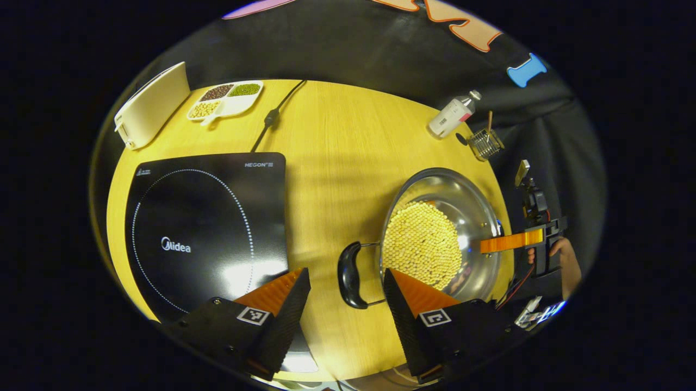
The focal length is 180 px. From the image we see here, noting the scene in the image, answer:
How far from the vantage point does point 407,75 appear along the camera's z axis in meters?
0.324

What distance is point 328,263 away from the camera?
0.672 feet

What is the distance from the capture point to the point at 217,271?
123 mm

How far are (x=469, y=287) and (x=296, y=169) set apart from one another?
1.226 ft

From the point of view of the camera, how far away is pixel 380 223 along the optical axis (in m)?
0.249

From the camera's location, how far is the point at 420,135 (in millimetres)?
363

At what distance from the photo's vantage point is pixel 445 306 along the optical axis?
0.071 meters

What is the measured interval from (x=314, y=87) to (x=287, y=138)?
19.9cm

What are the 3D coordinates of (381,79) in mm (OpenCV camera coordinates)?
(85, -351, 346)

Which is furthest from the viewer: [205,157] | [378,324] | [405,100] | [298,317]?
[405,100]

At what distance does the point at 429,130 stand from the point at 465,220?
0.261 metres

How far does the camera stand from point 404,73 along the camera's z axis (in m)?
0.318

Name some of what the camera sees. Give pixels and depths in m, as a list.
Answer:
- pot (437,233): 0.261 m

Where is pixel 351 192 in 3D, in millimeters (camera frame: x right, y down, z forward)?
(3, -10, 254)

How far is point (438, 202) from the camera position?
0.904ft

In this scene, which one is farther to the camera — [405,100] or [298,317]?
[405,100]

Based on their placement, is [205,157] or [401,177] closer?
[205,157]

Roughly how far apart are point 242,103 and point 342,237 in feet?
1.103
